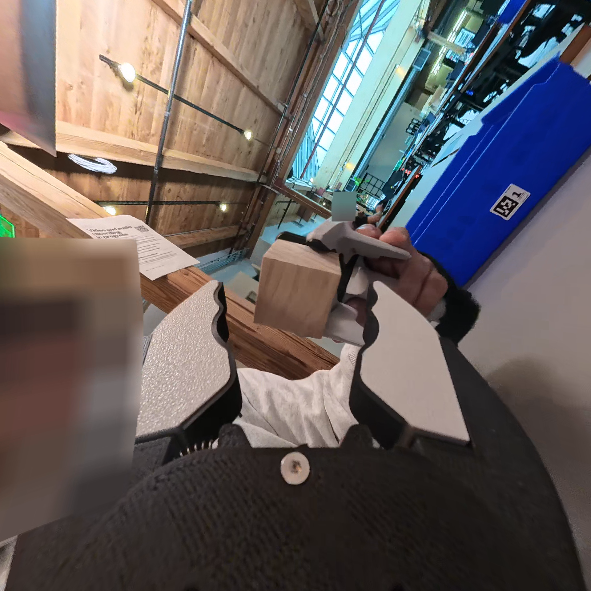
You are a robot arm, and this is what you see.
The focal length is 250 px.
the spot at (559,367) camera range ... 19.2 centimeters
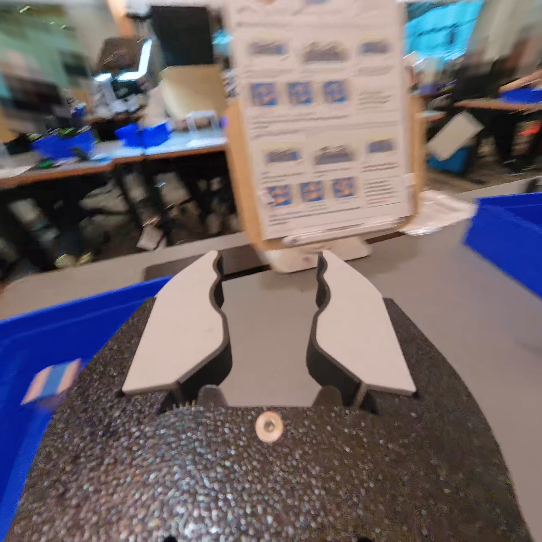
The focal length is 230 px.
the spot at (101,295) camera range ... 29.5 centimeters
